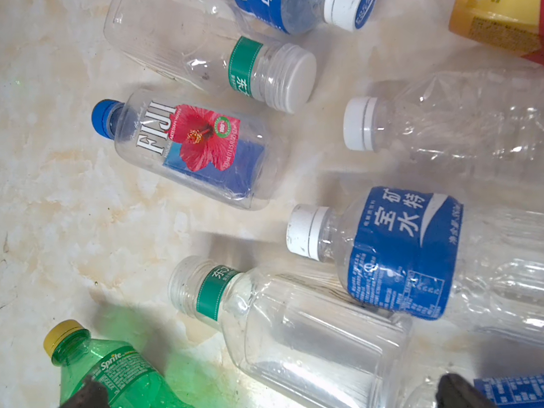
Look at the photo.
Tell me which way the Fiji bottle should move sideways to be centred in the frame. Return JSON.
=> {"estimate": "right"}
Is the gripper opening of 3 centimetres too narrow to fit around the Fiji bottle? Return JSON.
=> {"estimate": true}
